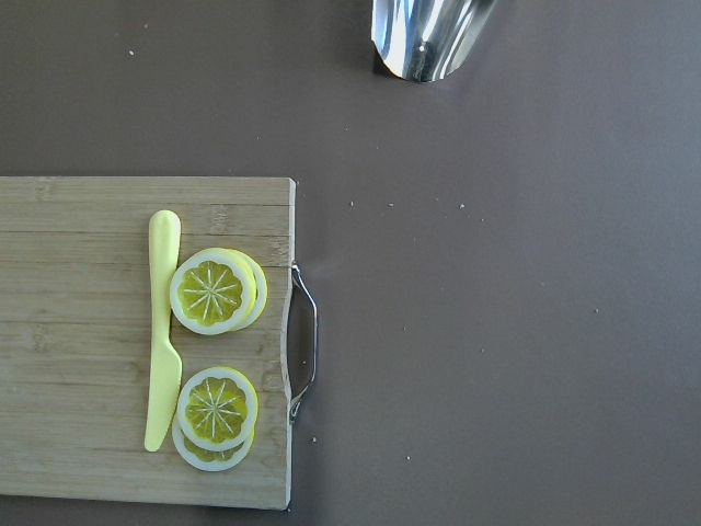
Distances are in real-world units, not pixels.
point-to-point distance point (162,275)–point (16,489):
198 millimeters.
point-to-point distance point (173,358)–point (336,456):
139 millimeters.
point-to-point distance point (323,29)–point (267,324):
224 millimeters.
